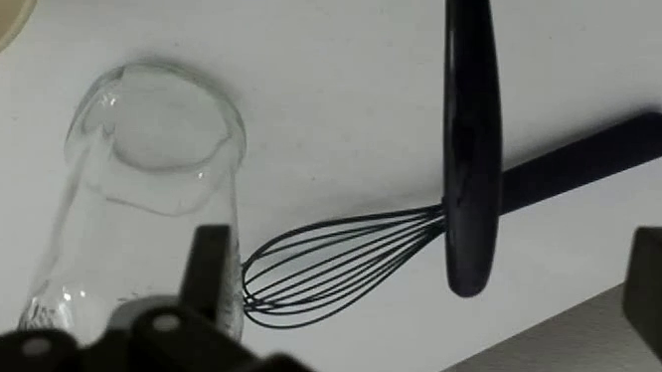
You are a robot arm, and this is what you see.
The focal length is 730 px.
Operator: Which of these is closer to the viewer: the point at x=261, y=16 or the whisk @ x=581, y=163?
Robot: The point at x=261, y=16
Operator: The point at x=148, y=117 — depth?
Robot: About 13.1 inches
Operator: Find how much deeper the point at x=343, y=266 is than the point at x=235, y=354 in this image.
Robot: About 14.3 inches
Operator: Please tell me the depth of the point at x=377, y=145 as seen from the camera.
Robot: About 15.6 inches
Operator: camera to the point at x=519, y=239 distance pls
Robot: About 18.3 inches
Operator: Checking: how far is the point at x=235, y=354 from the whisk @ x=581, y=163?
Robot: About 12.5 inches
